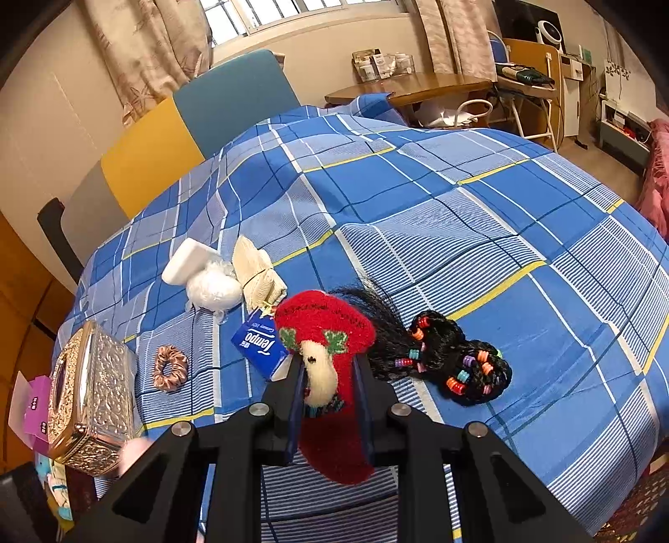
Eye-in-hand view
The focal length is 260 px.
Input: Camera-wise, point (242, 247) or the white foam block near (186, 261), which is closer?
Output: The white foam block near (186, 261).
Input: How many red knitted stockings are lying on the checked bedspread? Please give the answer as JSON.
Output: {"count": 1}
Input: Which is the closer of the two, the blue tissue pack near (261, 347) or the red knitted sock near (330, 330)?
Output: The red knitted sock.
Input: How far away from the viewer does point (364, 275) sit? Use cm.
Output: 25.2 centimetres.
Input: What's the distance from my viewpoint to the beige cloth roll near (255, 272)? Use cm.
Output: 27.8 centimetres.
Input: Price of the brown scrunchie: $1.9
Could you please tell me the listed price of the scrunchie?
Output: It is $1.9
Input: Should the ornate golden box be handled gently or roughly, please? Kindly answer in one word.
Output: Gently
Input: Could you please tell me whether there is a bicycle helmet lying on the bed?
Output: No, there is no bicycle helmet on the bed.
